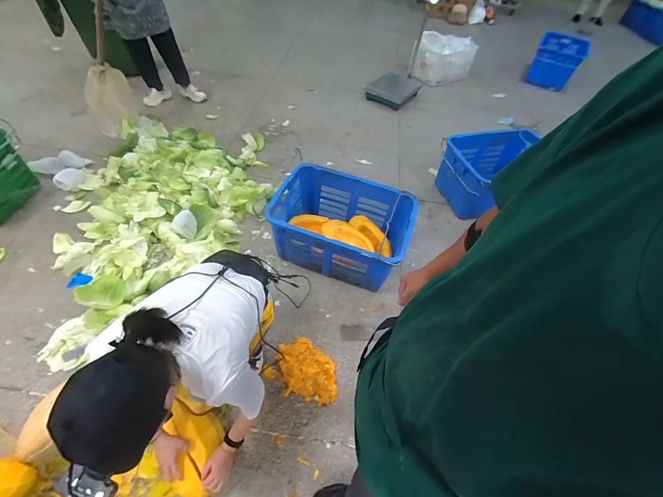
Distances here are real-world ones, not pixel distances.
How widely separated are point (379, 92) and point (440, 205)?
1142 mm

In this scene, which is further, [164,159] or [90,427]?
[164,159]

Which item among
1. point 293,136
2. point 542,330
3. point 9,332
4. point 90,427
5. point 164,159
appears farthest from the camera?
point 293,136

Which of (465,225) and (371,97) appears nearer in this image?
(465,225)

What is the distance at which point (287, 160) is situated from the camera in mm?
2129

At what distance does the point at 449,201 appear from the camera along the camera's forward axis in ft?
6.586

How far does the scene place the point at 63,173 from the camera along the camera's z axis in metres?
1.750

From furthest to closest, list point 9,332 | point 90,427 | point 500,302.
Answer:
point 9,332 > point 90,427 > point 500,302

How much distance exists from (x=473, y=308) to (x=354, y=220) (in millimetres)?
1435

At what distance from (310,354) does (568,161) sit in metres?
1.272

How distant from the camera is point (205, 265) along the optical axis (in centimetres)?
104.9

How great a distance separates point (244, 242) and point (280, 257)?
24.8 centimetres

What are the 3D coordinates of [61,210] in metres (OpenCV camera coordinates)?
(-1.593, -0.224, 1.745)

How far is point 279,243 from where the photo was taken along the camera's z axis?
5.007 ft

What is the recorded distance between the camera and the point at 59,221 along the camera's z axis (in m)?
1.697

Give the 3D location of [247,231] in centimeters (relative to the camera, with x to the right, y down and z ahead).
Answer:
(-49.3, -10.0, 174.3)

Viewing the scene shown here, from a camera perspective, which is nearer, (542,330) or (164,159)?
(542,330)

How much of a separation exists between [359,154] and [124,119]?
1.646 metres

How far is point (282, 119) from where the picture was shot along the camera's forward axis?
8.493 ft

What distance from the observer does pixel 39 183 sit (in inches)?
72.92

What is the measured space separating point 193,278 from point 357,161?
5.170ft

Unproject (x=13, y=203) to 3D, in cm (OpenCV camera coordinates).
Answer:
(-181.4, -25.8, 168.6)

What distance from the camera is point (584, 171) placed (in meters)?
0.228
